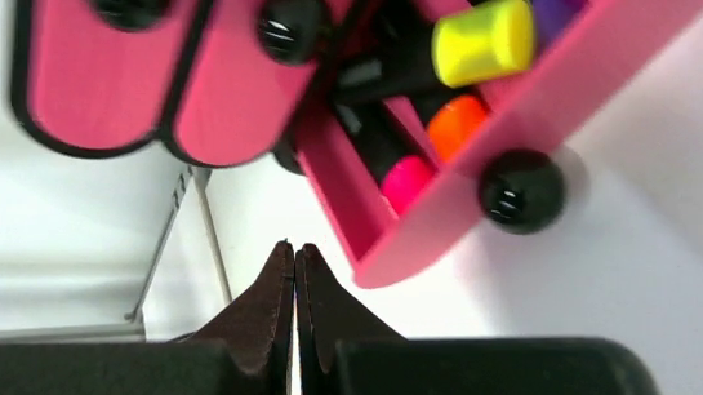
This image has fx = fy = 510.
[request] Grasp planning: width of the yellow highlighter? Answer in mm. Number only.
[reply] 38
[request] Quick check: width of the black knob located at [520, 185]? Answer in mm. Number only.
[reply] 28
